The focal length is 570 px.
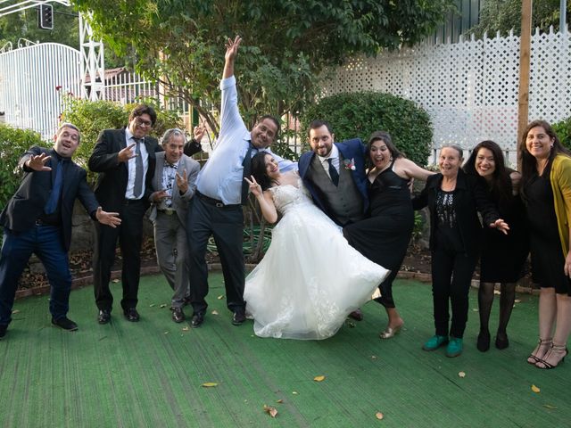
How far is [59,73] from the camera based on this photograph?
41.6 ft

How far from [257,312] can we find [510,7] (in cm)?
840

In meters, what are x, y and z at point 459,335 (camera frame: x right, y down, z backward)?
(1.29, 0.91, -4.26)

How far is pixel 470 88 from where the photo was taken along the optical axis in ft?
27.4

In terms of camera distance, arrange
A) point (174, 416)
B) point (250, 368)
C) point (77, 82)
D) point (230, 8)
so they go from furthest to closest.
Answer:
point (77, 82) → point (230, 8) → point (250, 368) → point (174, 416)

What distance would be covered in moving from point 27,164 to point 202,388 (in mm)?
2156

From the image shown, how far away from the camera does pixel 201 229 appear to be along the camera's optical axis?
4816 millimetres

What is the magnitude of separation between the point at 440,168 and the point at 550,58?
183 inches

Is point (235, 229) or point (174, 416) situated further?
point (235, 229)

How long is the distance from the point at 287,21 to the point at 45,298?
466cm

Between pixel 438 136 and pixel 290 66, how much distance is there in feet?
9.15

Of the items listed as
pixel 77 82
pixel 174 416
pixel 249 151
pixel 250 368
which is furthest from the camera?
pixel 77 82

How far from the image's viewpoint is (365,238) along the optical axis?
14.5ft

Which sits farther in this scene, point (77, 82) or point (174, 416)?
point (77, 82)

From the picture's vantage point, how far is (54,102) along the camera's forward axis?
13.1 meters

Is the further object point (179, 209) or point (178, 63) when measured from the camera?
point (178, 63)

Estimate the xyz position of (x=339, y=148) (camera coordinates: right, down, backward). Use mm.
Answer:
(434, -527, -4590)

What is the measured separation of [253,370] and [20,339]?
6.45 feet

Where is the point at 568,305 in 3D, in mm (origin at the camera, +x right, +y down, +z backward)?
(1957, 632, -3943)

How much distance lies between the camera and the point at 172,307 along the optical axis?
16.7ft

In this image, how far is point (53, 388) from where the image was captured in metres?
3.71

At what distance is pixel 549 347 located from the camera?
4.07m

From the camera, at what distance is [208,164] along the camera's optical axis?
4797 millimetres
